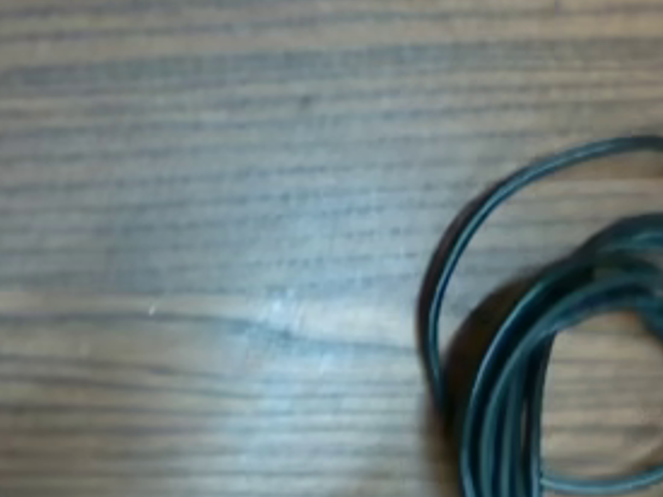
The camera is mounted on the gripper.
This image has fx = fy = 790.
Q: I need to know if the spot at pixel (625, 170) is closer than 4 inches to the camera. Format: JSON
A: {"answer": false}
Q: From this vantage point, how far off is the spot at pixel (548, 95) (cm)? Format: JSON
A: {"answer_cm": 25.3}
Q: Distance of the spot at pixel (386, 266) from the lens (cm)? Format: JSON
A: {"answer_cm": 23.2}
